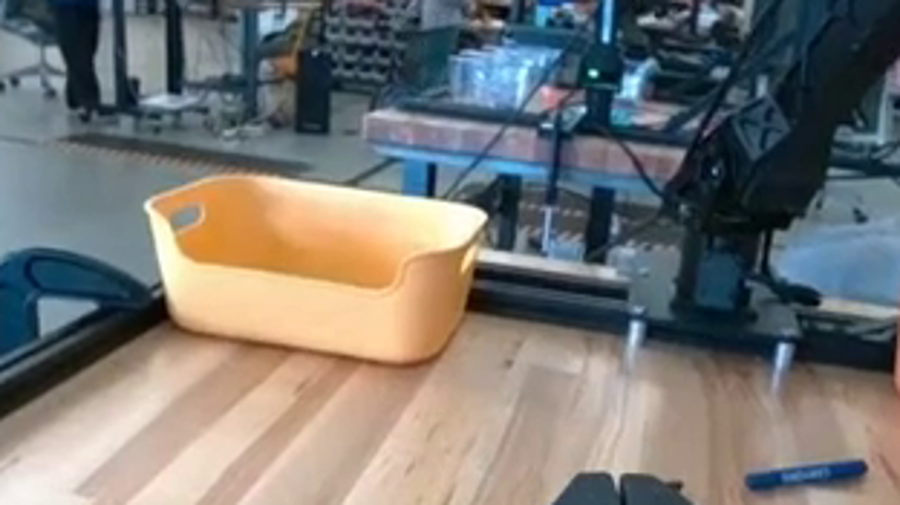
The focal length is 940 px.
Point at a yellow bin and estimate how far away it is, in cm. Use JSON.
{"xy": [281, 284], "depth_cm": 57.2}
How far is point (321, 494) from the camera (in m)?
0.432
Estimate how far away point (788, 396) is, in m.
0.615
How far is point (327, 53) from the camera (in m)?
4.502
